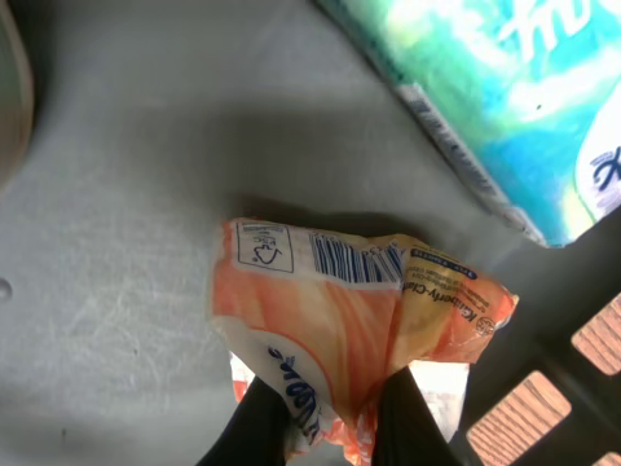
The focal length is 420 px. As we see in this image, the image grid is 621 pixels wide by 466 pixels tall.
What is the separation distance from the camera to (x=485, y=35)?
0.202 feet

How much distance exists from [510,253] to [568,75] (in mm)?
51

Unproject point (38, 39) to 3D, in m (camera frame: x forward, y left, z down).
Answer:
(0.080, 0.053, -0.037)

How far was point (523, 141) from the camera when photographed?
0.069 metres

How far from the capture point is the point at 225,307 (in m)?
0.081

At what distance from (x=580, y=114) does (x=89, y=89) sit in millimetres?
91

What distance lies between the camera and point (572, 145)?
71 mm

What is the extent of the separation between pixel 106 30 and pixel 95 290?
0.193 feet

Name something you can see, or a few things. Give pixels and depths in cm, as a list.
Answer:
- orange packet (343, 304): 8.0 cm
- tissue pack (538, 89): 6.6 cm

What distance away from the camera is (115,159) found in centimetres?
9.0

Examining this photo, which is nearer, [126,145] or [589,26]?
[589,26]

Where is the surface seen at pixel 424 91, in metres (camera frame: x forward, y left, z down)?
(0.068, -0.019, -0.023)

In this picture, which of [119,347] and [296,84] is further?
[119,347]

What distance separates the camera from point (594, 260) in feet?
0.335

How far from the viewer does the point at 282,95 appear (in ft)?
0.289

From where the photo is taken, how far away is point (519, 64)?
64 mm

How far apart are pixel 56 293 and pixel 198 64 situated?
6.5 cm

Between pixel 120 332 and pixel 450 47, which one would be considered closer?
pixel 450 47
